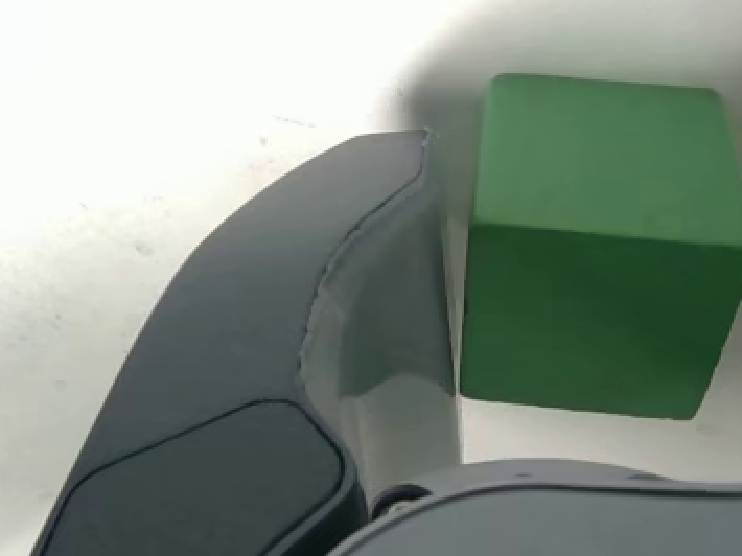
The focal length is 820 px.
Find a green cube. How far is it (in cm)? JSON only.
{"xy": [607, 235], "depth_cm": 10.8}
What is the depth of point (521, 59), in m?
0.14
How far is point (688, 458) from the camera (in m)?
0.21
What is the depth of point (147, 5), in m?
0.14
